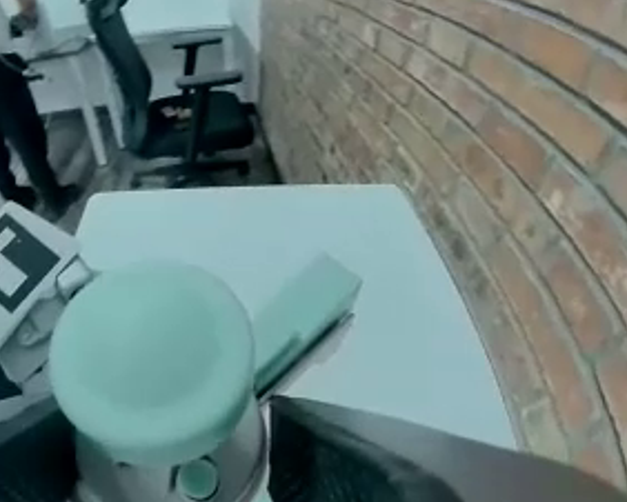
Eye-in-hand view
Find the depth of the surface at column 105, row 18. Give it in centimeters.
About 84.7cm
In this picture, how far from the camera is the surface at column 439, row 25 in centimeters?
About 49.1cm
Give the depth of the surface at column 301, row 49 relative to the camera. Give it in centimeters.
About 118.4cm
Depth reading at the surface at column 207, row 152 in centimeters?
About 131.3cm
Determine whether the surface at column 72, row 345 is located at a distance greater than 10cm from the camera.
No
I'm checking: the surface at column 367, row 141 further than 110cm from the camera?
No
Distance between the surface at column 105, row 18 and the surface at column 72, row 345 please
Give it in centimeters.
About 130.3cm
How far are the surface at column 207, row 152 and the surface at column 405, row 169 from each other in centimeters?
About 93.1cm
